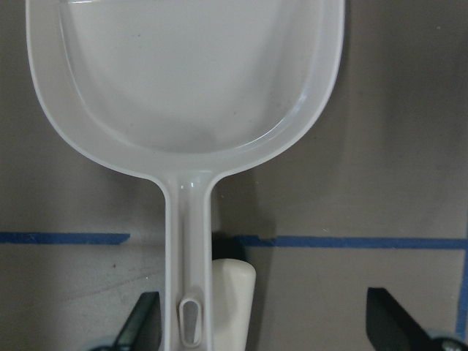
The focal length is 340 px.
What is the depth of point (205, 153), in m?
0.29
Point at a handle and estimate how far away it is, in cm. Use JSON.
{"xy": [189, 295], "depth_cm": 22.9}
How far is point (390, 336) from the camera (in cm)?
12.3
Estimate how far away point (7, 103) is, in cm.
29.3
